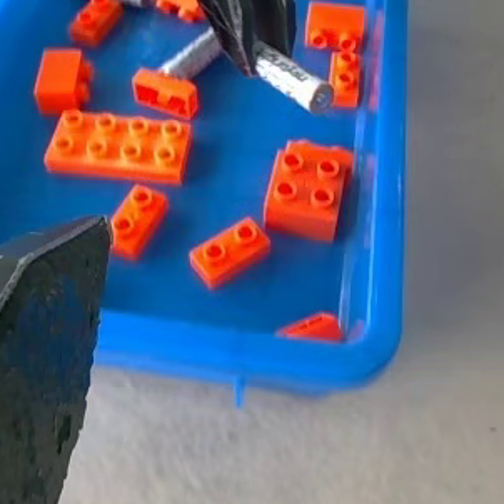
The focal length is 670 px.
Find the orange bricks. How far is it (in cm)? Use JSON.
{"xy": [119, 144], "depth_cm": 28.6}
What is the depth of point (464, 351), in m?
0.25
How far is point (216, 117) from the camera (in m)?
0.31
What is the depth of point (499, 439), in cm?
23.3
